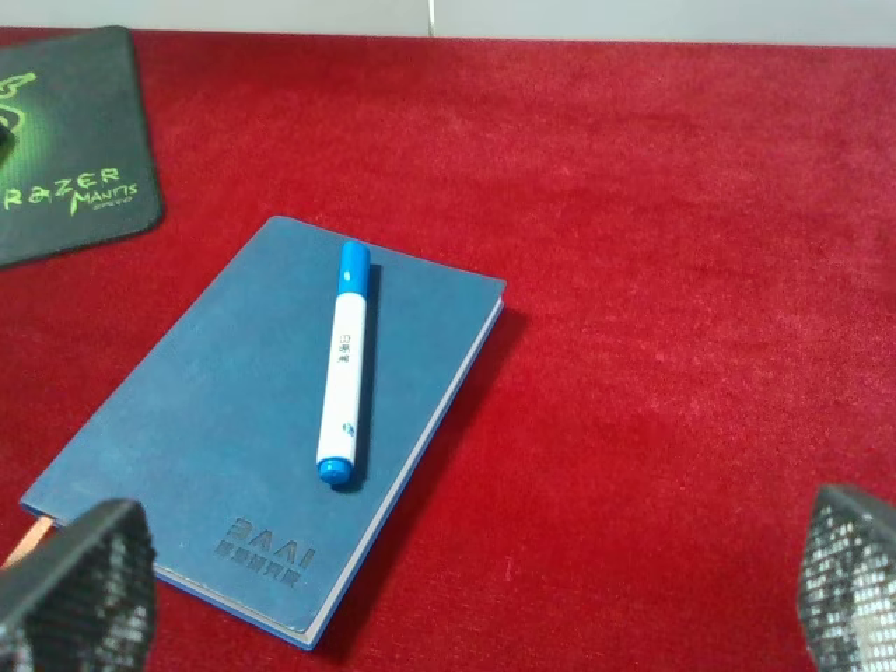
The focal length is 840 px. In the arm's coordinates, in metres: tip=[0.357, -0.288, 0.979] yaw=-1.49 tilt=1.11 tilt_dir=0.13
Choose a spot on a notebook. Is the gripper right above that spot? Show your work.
Notebook: pixel (226, 422)
Spot straight below the gripper: below the image
Gap right in the image: about -0.133 m
Gap up in the image: about 0.185 m
Image right, in the arm's axes = (cos(yaw), sin(yaw)) = (cos(-1.49), sin(-1.49)) = (0.081, -0.997)
Image up, in the arm's axes = (-sin(yaw), cos(yaw)) = (0.997, 0.081)
Move = gap right * image right + gap up * image up = -0.133 * (0.081, -0.997) + 0.185 * (0.997, 0.081) = (0.174, 0.148) m
Goal = tip + move = (0.357, -0.288) + (0.174, 0.148) = (0.531, -0.140) m
Length of the move = sqrt(0.174^2 + 0.148^2) = 0.228 m
Lined up (within 0.02 m)? 0.228 >= 0.02, so no
